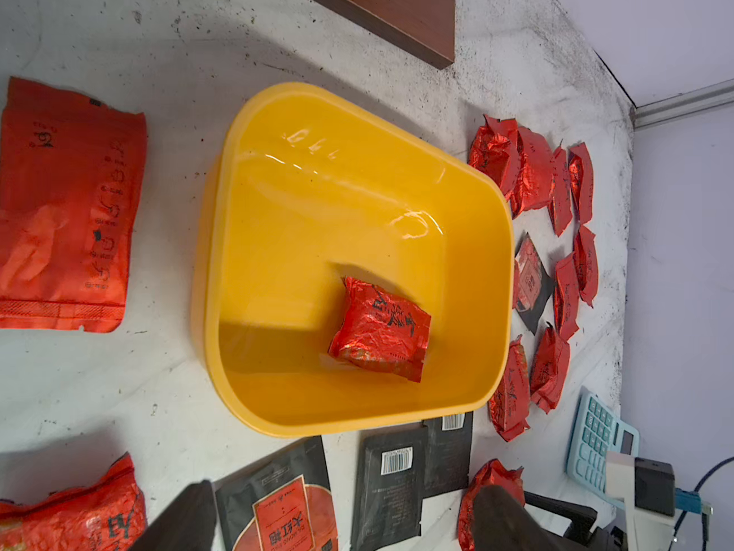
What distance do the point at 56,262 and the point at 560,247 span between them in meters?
0.552

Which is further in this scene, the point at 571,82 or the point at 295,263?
the point at 571,82

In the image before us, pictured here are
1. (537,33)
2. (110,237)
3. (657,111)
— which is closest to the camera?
(110,237)

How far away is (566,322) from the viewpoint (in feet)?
1.720

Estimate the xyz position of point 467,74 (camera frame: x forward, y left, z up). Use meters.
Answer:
(0.395, -0.099, 0.188)

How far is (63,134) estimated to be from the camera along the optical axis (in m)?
0.163

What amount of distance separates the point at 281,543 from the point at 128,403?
13.2 centimetres

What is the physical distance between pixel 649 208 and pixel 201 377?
830mm

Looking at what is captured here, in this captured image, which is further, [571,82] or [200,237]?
[571,82]

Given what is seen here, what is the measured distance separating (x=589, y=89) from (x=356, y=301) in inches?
22.16

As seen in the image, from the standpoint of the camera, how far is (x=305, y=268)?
0.257m

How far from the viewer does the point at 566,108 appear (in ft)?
1.816

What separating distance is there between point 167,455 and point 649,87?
88.2 cm

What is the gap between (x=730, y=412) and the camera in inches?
24.35

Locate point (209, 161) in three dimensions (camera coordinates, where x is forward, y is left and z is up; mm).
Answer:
(221, 93, 62)

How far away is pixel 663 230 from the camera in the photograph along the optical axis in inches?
28.29

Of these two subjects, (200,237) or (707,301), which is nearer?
(200,237)

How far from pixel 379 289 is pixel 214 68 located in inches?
6.53

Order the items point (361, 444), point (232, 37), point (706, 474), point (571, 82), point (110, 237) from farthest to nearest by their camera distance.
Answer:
point (706, 474), point (571, 82), point (361, 444), point (232, 37), point (110, 237)

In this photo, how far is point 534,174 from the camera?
43.5 cm

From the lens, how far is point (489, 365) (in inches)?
12.33

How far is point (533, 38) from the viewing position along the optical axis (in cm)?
48.7

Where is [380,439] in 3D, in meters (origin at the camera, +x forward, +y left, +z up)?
(0.302, -0.010, -0.124)
